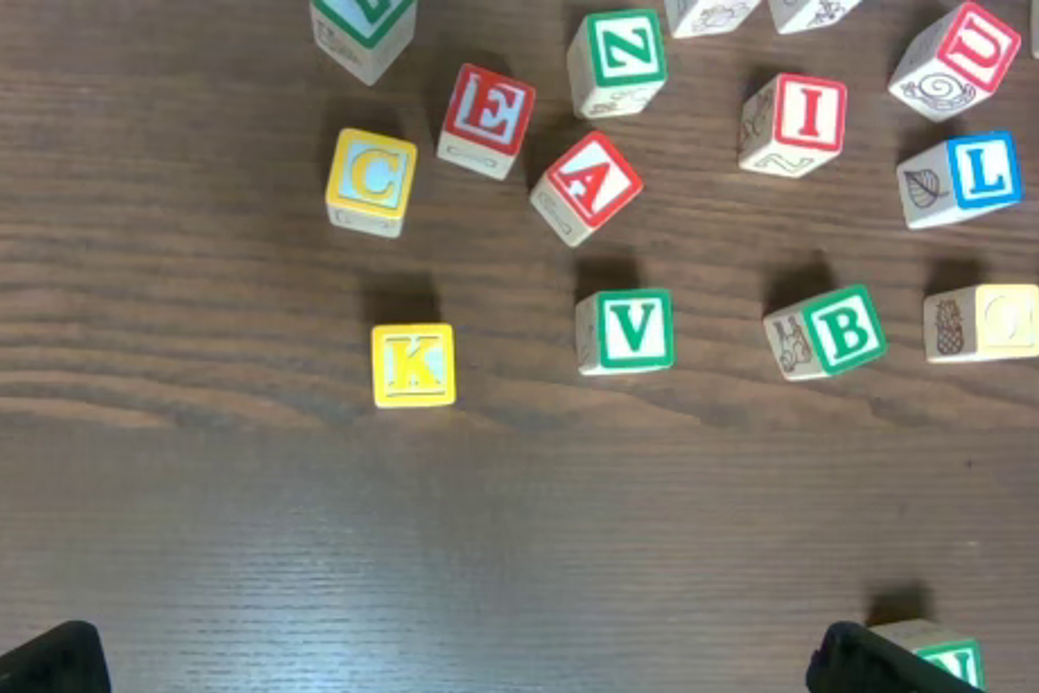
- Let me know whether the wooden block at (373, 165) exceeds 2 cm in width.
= yes
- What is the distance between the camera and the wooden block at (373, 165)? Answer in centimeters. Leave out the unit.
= 27.4
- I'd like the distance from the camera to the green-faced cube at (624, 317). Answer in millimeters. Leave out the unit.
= 283
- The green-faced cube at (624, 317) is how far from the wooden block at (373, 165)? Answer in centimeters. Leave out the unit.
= 11.1
